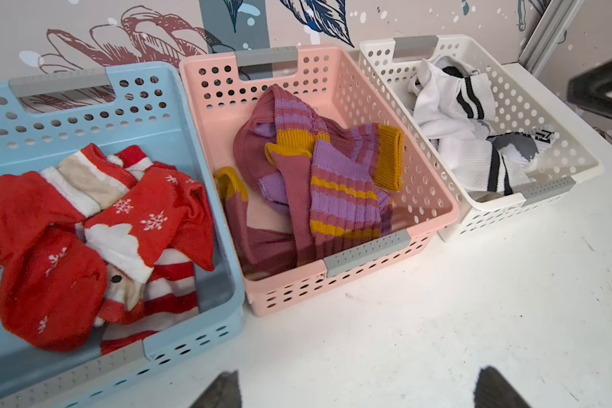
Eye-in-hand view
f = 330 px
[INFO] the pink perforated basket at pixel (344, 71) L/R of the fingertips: left
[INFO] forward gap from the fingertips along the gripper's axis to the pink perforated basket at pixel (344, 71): 42.1 cm
